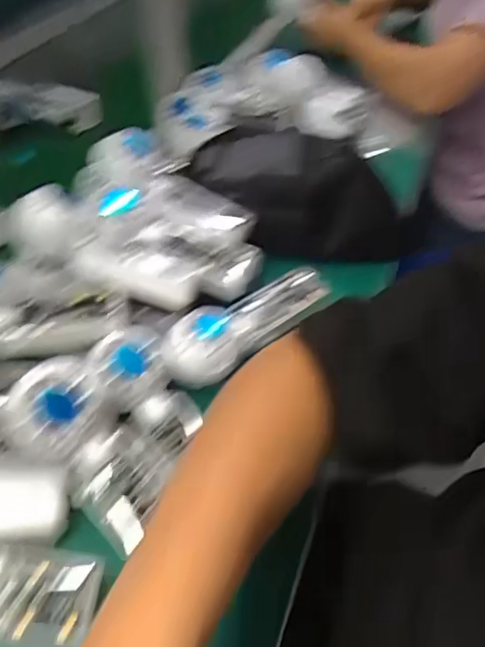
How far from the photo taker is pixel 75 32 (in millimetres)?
986

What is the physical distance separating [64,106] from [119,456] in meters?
0.584

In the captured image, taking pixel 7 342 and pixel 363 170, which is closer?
pixel 7 342

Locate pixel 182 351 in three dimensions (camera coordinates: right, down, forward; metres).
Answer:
(-0.050, 0.023, 0.428)

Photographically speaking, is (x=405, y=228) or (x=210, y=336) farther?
(x=405, y=228)

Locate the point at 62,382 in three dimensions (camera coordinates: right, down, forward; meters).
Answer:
(-0.125, 0.041, 0.359)

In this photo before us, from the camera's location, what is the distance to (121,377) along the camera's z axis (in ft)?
1.333

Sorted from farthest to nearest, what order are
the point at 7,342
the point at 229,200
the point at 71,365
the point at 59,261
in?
1. the point at 229,200
2. the point at 59,261
3. the point at 7,342
4. the point at 71,365

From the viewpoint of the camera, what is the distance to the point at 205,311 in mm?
457

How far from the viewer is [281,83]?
68.5cm

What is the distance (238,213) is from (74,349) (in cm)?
22.7

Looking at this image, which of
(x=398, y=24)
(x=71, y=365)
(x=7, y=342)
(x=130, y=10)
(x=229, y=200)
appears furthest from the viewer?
(x=398, y=24)

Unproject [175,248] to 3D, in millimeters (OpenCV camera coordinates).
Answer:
(-64, -71, 488)

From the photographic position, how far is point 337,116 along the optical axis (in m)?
0.695

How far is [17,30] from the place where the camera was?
1.110 meters

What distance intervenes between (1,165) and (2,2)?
52.4 cm

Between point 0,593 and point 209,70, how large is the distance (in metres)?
0.624

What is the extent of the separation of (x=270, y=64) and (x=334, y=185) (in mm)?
249

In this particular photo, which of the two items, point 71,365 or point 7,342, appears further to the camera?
point 7,342

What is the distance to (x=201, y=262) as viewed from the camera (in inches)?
19.11

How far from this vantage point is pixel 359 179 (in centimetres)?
58.8

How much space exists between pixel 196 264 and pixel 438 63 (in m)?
0.464

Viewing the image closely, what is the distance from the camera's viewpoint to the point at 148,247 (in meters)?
0.487
